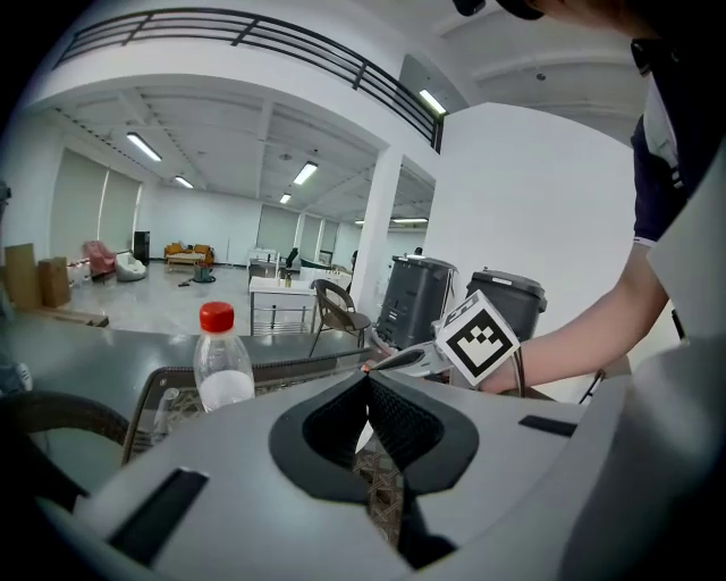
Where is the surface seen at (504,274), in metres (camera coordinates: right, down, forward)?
(1.008, -0.109, 1.029)

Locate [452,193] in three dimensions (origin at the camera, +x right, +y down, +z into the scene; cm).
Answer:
(120.9, -131.5, 202.4)

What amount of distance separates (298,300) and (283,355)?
23.17 inches

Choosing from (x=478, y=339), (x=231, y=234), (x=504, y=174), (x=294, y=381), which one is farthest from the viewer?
(x=231, y=234)

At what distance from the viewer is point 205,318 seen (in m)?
0.116

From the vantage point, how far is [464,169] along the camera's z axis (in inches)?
72.85

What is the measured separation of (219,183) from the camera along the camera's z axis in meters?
3.551

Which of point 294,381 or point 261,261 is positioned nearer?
point 294,381

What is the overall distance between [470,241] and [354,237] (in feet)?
13.922

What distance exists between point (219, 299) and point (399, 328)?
313.2cm

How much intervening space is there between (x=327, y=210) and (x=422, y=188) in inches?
121.42

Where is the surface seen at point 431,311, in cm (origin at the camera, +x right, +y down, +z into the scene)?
(64.6, 21.3, 156.4)

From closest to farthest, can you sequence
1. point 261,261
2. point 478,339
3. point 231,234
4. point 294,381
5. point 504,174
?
point 478,339, point 294,381, point 504,174, point 261,261, point 231,234

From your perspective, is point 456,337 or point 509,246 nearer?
point 456,337

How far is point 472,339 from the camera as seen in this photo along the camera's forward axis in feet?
0.487

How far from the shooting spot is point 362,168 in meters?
2.724

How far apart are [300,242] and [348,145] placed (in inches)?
138.39

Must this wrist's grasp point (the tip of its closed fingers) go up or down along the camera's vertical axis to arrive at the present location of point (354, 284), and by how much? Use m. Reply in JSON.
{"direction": "up", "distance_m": 0.111}

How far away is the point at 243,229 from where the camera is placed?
4.780 metres

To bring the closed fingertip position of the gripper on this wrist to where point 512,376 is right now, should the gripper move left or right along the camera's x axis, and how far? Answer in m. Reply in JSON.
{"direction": "right", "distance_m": 0.175}

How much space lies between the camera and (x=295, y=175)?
3.340 m

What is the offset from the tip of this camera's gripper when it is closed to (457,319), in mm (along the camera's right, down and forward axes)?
(85, -23, 47)

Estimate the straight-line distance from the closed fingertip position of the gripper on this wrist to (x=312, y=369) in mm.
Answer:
364

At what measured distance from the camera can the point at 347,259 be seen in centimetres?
564.5

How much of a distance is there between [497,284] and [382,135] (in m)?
1.915

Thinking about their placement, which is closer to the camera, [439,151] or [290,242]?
[439,151]

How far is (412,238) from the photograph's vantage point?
4.978 metres
